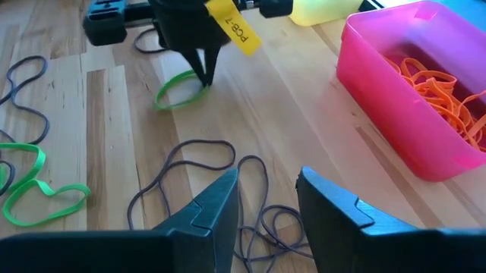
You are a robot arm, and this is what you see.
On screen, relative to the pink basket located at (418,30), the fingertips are lower.
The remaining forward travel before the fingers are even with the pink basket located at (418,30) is 23 centimetres.
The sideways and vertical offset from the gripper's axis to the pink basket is 20 centimetres to the right and 7 centimetres up.
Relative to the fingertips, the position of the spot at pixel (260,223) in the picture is lower.
